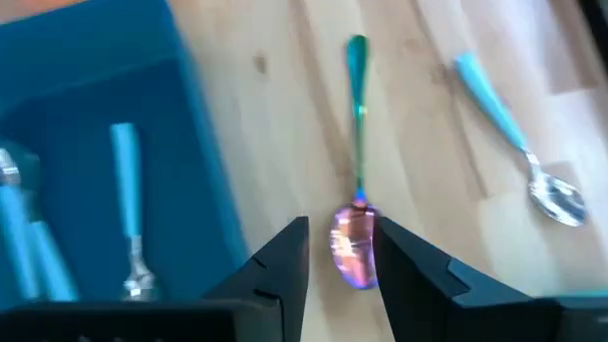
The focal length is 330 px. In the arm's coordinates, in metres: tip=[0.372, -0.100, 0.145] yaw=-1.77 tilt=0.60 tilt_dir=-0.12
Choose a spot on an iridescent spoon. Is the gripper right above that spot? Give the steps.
Iridescent spoon: pixel (351, 230)
Spot straight below the gripper: (342, 248)
Error right in the image ≈ 0.006 m
Error up in the image ≈ 0.014 m
Image right, in the arm's axes = (cos(yaw), sin(yaw)) = (cos(-1.77), sin(-1.77)) = (-0.198, -0.980)
Image up, in the arm's axes = (-sin(yaw), cos(yaw)) = (0.980, -0.198)
Move = error right × image right + error up × image up = 0.006 × (-0.198, -0.980) + 0.014 × (0.980, -0.198) = (0.013, -0.009) m
New position = tip + move = (0.372, -0.100) + (0.013, -0.009) = (0.385, -0.109) m
Length of the move = √(0.013² + (-0.009)²) = 0.016 m
Lined up (within 0.02 m)? 0.016 < 0.02, so yes
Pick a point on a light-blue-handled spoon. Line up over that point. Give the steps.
Light-blue-handled spoon: pixel (556, 197)
Spot straight below the gripper: (342, 248)
Error right in the image ≈ 0.167 m
Error up in the image ≈ 0.040 m
Image right, in the arm's axes = (cos(yaw), sin(yaw)) = (cos(-1.77), sin(-1.77)) = (-0.198, -0.980)
Image up, in the arm's axes = (-sin(yaw), cos(yaw)) = (0.980, -0.198)
Move = error right × image right + error up × image up = 0.167 × (-0.198, -0.980) + 0.040 × (0.980, -0.198) = (0.006, -0.172) m
New position = tip + move = (0.372, -0.100) + (0.006, -0.172) = (0.378, -0.272) m
Length of the move = √(0.006² + (-0.172)²) = 0.172 m
Lined up already (within 0.02 m)? 0.172 ≥ 0.02, so no
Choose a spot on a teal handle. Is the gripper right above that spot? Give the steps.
Teal handle: pixel (472, 73)
Spot straight below the gripper: (342, 248)
Error right in the image ≈ 0.107 m
Error up in the image ≈ 0.141 m
Image right, in the arm's axes = (cos(yaw), sin(yaw)) = (cos(-1.77), sin(-1.77)) = (-0.198, -0.980)
Image up, in the arm's axes = (-sin(yaw), cos(yaw)) = (0.980, -0.198)
Move = error right × image right + error up × image up = 0.107 × (-0.198, -0.980) + 0.141 × (0.980, -0.198) = (0.117, -0.133) m
New position = tip + move = (0.372, -0.100) + (0.117, -0.133) = (0.489, -0.233) m
Length of the move = √(0.117² + (-0.133)²) = 0.177 m
Lined up (within 0.02 m)? 0.177 ≥ 0.02, so no
